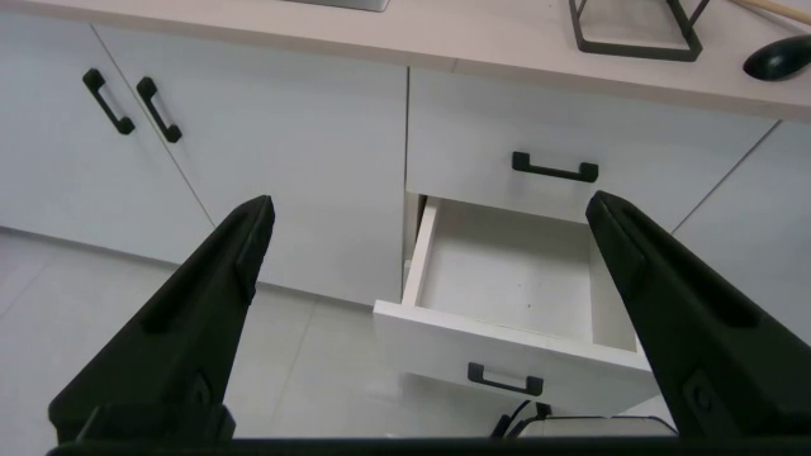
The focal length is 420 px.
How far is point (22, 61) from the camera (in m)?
0.570
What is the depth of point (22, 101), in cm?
64.2
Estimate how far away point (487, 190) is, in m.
0.567
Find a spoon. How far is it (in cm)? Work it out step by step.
Pixel: (779, 57)
Edge pixels: (773, 42), (786, 79)
Apparent size = sqrt((786 - 773)**2 + (79 - 42)**2) = 39 px
True size ~ 3.7 cm
Depth = focal length * true size / apparent size = 420 * 3.7 / 39 = 39.8 cm
